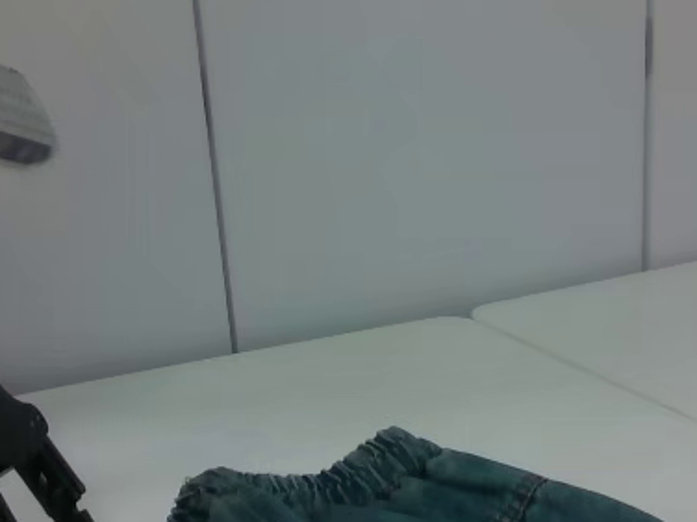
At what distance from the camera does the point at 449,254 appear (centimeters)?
91.1

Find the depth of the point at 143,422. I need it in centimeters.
73.5

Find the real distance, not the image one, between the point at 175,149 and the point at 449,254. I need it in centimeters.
24.3

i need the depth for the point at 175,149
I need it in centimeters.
80.5

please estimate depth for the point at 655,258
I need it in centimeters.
98.8

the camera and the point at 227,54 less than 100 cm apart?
yes

